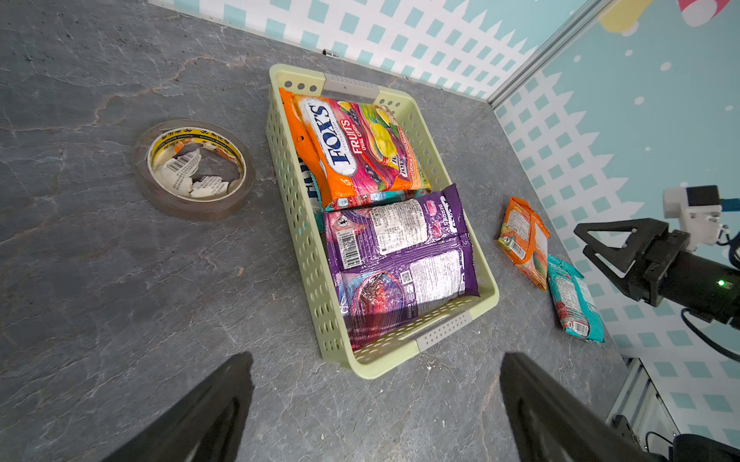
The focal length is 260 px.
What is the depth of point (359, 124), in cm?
30.9
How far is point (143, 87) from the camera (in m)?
0.276
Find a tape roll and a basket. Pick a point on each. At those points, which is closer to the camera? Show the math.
Tape roll: pixel (165, 133), depth ≈ 25.0 cm
Basket: pixel (399, 345), depth ≈ 22.4 cm
Compare the depths: 22.4 < 25.0
Closer: basket
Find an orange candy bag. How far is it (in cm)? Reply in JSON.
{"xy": [522, 241], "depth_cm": 50.4}
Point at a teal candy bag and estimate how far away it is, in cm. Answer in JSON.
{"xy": [579, 316], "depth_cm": 49.2}
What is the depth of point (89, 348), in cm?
18.6
